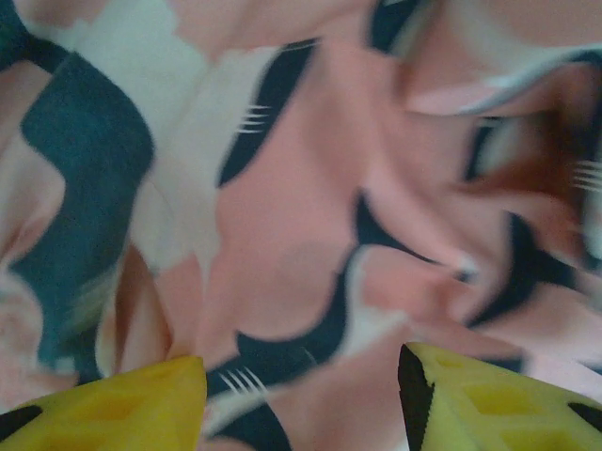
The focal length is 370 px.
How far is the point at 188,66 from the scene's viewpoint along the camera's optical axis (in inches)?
4.15

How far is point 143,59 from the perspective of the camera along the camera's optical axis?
10.1cm

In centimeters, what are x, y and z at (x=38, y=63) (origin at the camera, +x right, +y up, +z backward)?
(-6.6, 4.2, -9.3)

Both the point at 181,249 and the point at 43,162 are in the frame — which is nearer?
the point at 43,162

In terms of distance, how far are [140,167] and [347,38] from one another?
0.076 m

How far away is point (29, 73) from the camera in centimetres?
9.4

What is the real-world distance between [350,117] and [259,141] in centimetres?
3.3

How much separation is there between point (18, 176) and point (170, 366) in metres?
0.070

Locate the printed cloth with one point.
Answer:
[283,244]

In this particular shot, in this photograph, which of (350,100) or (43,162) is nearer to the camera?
(43,162)

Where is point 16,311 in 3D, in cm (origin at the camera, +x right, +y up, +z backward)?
(-8.8, -2.7, -11.5)

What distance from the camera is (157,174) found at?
0.373ft

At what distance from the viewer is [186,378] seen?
8.0cm

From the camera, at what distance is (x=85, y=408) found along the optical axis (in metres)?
0.068

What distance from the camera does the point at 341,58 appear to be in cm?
11.9

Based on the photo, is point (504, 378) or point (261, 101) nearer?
point (504, 378)

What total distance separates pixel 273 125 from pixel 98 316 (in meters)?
0.086

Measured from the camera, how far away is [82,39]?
0.095 meters
